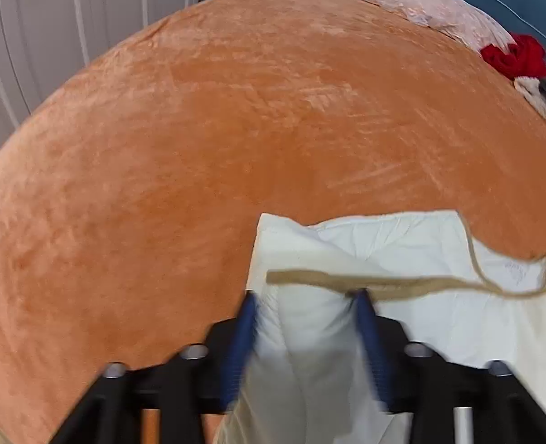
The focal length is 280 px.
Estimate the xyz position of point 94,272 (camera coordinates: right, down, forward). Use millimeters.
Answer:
(-137, 37, 180)

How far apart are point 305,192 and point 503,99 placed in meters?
0.772

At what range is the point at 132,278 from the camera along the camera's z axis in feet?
0.603

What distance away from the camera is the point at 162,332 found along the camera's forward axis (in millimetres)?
168

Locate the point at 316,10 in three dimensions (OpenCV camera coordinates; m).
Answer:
(0.099, -0.589, 0.614)

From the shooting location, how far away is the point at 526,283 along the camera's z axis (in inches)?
8.22

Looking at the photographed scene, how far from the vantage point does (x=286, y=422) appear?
0.121 m

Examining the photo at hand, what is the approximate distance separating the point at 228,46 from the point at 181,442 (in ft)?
1.609

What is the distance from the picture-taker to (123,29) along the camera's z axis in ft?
2.975

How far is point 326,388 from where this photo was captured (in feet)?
0.429

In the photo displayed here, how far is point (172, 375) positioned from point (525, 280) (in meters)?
0.338

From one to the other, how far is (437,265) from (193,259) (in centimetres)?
19.2

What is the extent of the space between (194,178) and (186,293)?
10.4cm

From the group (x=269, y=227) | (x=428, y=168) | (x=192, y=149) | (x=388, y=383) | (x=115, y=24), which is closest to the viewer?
(x=388, y=383)

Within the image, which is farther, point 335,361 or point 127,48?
point 127,48

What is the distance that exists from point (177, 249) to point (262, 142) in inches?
5.54

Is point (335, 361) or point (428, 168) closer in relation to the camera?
point (335, 361)

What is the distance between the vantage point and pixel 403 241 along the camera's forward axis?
0.211 metres

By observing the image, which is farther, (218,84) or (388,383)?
(218,84)

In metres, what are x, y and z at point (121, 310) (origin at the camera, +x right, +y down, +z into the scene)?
(-0.108, 0.060, 0.170)

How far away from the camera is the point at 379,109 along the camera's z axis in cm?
35.6

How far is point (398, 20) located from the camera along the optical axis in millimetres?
768

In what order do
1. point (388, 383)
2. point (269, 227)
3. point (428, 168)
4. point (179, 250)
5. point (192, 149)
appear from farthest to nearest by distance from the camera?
point (428, 168), point (192, 149), point (179, 250), point (269, 227), point (388, 383)
